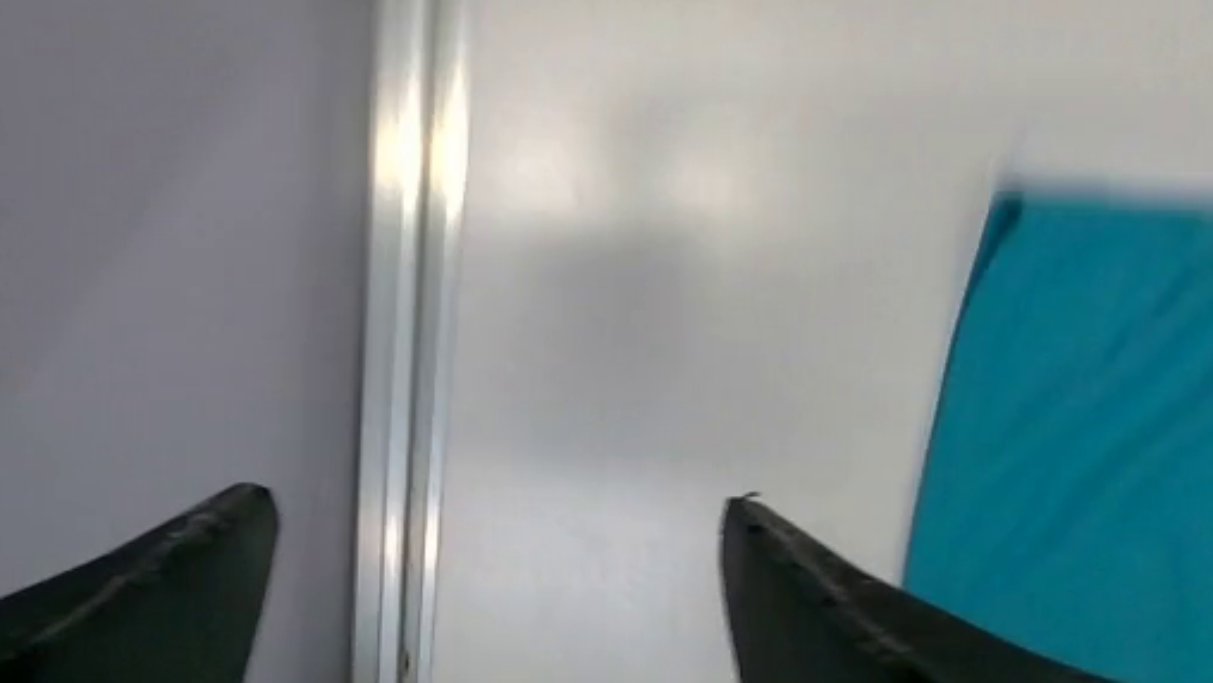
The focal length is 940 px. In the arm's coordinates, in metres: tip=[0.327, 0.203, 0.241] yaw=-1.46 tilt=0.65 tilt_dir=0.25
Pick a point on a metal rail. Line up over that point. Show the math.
Metal rail: pixel (409, 304)
Where the gripper would land: (583, 313)
Offset right in the image ≈ -0.071 m
Offset up in the image ≈ 0.003 m
Image right, in the arm's axes = (cos(yaw), sin(yaw)) = (cos(-1.46), sin(-1.46)) = (0.111, -0.994)
Image up, in the arm's axes = (-sin(yaw), cos(yaw)) = (0.994, 0.111)
Move = offset right * image right + offset up * image up = -0.071 * (0.111, -0.994) + 0.003 * (0.994, 0.111) = (-0.005, 0.071) m
New position = tip + move = (0.327, 0.203) + (-0.005, 0.071) = (0.322, 0.274) m
Distance to move = sqrt((-0.005)^2 + 0.071^2) = 0.071 m
Already lined up (within 0.02 m)? 0.071 >= 0.02, so no
